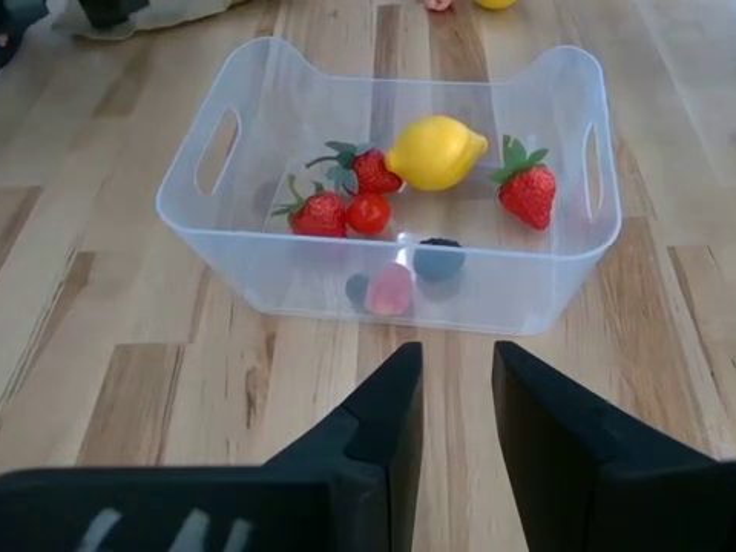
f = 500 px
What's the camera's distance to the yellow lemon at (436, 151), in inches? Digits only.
10.9

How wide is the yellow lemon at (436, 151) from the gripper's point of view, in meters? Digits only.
0.043

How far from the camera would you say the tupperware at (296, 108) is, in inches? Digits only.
13.5

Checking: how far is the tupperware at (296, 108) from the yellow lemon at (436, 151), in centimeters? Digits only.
12.3

